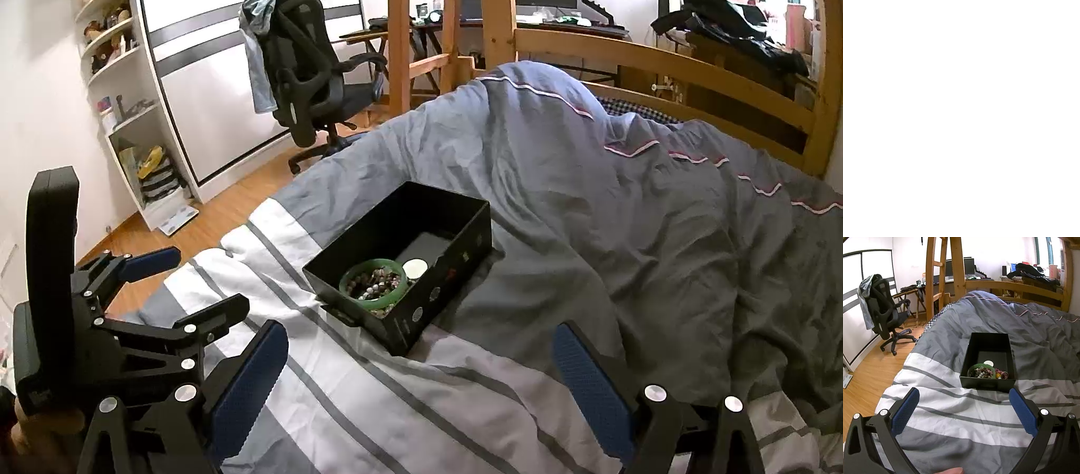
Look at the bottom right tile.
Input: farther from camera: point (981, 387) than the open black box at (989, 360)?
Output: No
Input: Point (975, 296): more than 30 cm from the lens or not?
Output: Yes
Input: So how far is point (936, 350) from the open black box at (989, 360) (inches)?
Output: 6 in
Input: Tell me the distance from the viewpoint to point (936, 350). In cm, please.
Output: 31 cm
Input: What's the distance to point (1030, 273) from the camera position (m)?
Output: 0.76 m
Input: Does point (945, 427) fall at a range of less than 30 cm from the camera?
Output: Yes
